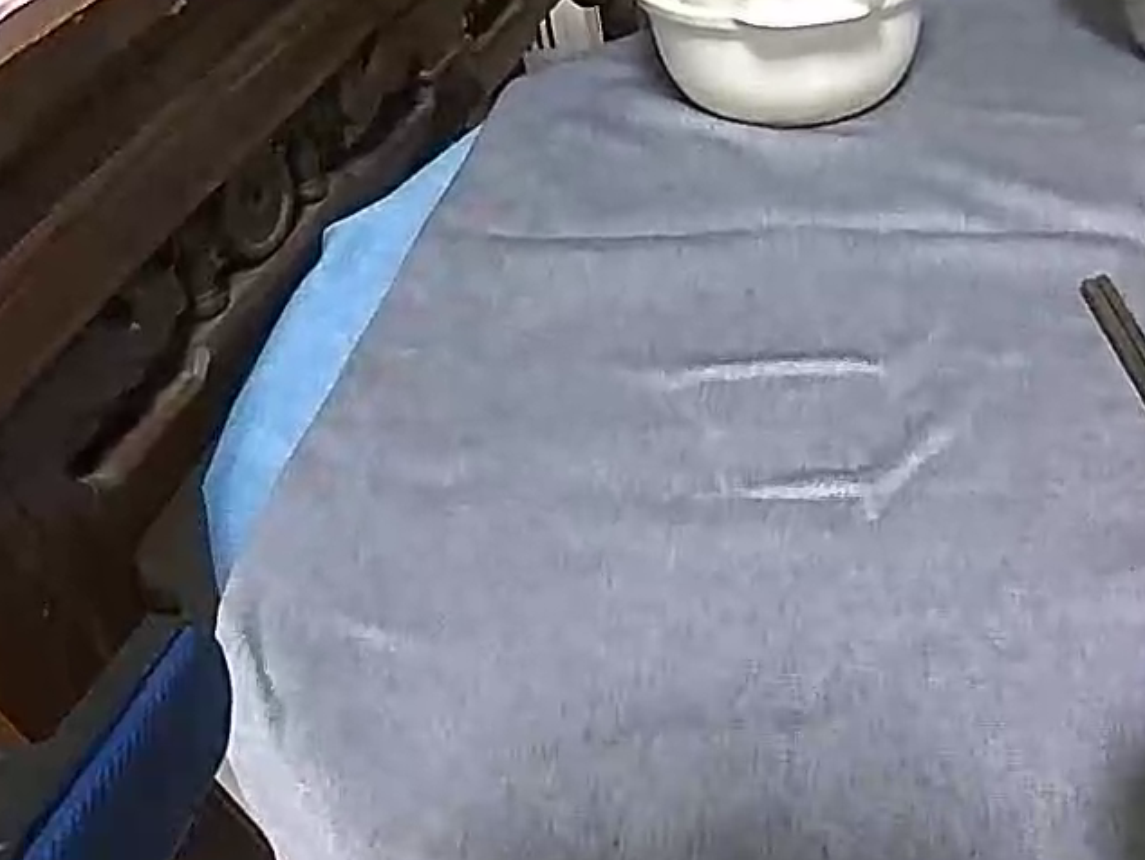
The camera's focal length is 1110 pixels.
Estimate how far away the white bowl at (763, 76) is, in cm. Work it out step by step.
Physical size ≈ 15.0 cm
Edge pixels: (657, 45), (917, 41)
Size in the image = √((917 − 657)² + (45 − 41)²) = 260 px
Distance = focal length × physical size / size in the image = 1110 × 15.0 / 260 = 64.0 cm
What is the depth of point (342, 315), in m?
0.527
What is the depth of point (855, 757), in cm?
31.8
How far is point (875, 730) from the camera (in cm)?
32.4
